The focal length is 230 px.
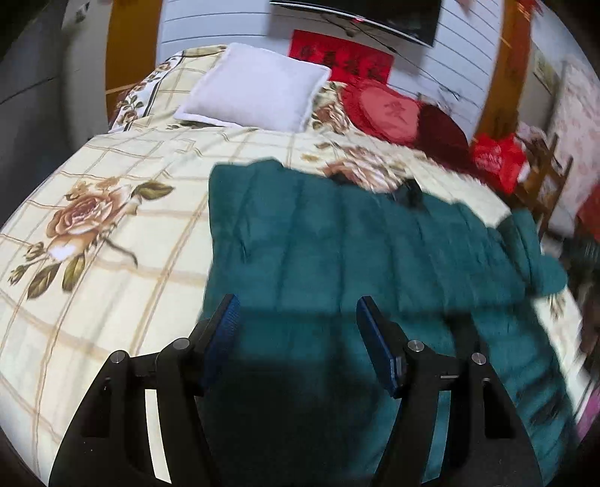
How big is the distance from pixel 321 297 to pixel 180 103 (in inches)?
31.67

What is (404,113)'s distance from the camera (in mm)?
857

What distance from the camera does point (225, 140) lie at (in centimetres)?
47.7

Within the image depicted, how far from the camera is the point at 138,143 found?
0.420 metres

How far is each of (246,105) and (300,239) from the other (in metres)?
0.573

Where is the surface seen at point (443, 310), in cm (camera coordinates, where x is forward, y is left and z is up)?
(17.6, -13.5, -6.1)

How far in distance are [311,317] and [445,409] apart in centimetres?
13.4

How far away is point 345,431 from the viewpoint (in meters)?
0.106

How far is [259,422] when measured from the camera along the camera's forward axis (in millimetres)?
106

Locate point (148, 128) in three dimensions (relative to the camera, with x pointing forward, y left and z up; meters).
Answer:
(0.519, 0.441, 0.346)

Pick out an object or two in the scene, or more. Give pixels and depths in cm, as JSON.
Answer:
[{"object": "teal quilted jacket", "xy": [338, 240], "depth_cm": 20.0}, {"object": "red heart-shaped cushion", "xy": [386, 109], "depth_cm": 84.9}, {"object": "white pillow", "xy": [255, 90], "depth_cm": 57.5}, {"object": "cream floral quilt", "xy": [113, 210], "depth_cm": 25.5}, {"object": "red wall banner", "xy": [341, 56], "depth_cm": 78.2}]

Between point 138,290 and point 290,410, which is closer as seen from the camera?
point 290,410

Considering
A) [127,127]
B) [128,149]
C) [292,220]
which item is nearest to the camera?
[292,220]

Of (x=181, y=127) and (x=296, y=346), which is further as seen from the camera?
(x=181, y=127)

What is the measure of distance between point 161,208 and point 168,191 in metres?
0.043

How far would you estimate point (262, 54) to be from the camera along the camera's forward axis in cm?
59.2

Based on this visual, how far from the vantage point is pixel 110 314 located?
15.5cm

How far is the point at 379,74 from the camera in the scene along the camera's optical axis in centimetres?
83.3
